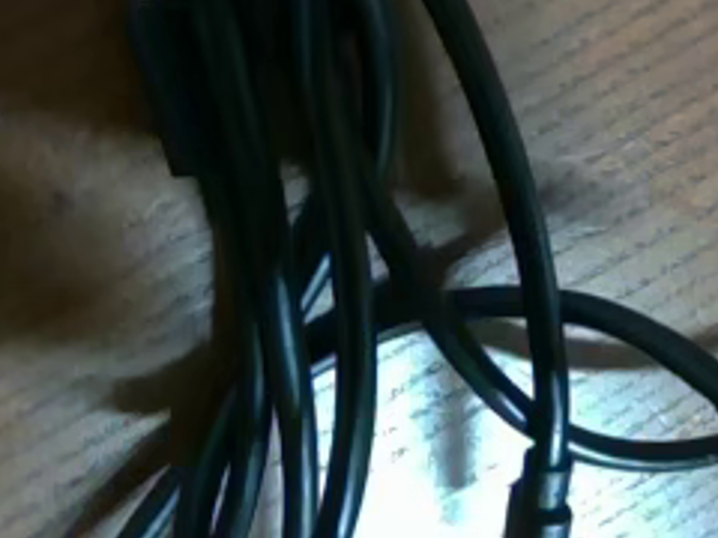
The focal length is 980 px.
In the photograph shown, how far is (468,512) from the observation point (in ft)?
0.490

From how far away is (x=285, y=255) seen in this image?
0.397ft

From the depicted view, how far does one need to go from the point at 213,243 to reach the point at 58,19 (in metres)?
0.031

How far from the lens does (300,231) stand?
5.04 inches

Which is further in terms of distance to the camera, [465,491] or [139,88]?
[465,491]

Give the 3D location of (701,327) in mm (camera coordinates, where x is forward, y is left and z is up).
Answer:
(148, -54, -9)

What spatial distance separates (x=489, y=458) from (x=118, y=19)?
7.9 cm

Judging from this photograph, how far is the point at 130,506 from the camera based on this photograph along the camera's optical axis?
5.42 inches

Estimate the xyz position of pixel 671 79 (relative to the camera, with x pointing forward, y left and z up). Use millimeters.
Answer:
(135, -45, 27)

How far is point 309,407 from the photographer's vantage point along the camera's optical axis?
0.402 feet

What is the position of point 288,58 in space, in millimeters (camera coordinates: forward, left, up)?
(120, 8, 24)

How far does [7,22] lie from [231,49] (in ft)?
0.080

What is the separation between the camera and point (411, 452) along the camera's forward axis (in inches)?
5.68

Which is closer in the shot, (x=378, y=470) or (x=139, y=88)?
(x=139, y=88)

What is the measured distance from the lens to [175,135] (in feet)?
0.392

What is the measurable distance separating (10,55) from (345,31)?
3.7 centimetres

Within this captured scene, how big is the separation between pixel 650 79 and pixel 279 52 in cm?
5.2

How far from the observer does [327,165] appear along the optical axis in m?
0.118

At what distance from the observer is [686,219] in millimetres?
142
